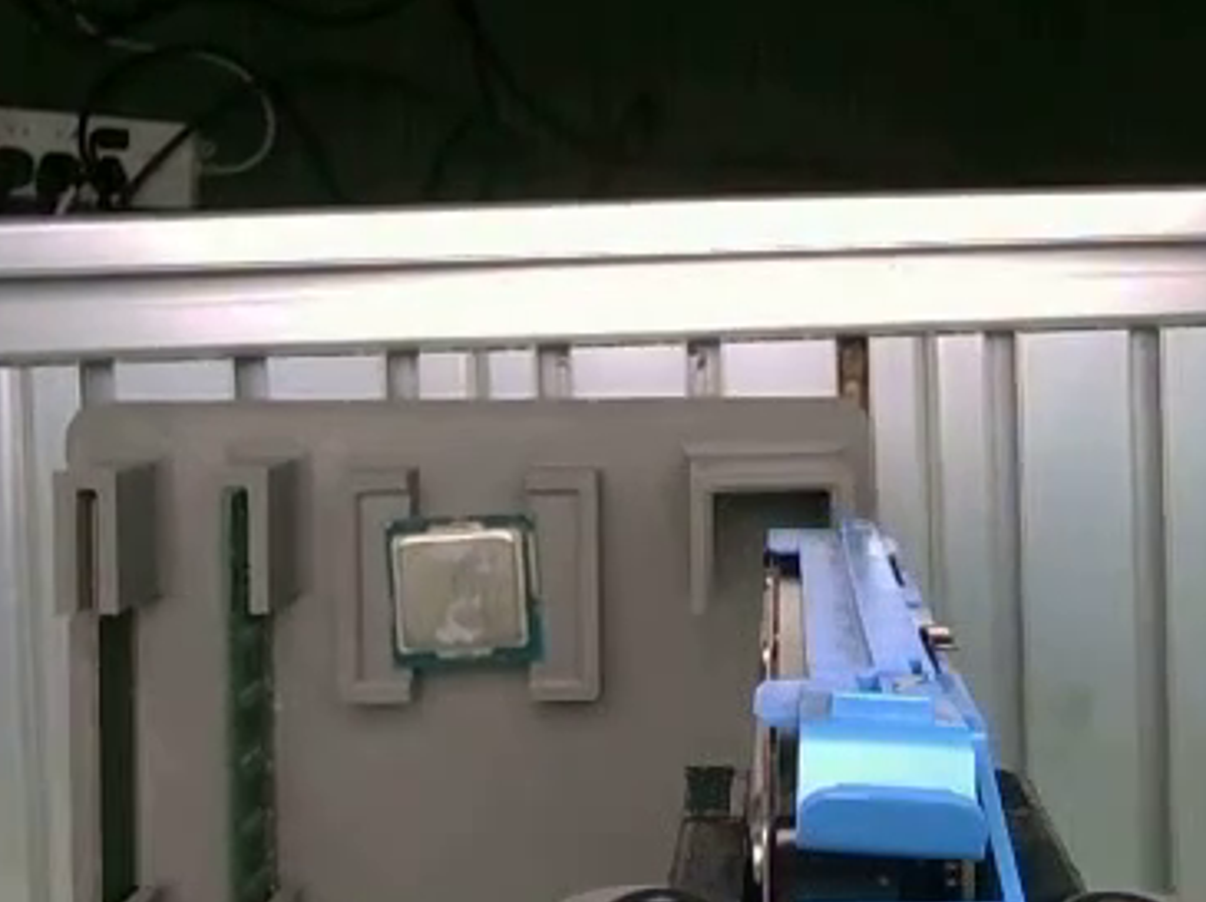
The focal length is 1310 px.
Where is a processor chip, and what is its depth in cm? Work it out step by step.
Position in the image: (464, 569)
Edge pixels: (458, 520), (467, 662)
Size in the image = √((467 − 458)² + (662 − 520)²) = 142 px
Real size ≈ 3.6 cm
Depth = focal length × real size ÷ size in the image = 1310 × 3.6 ÷ 142 = 33.2 cm
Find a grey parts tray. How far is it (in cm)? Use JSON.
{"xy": [285, 791], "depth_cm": 33.6}
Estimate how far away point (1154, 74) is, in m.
1.216
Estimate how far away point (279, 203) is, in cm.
116.8
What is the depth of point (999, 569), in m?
0.357
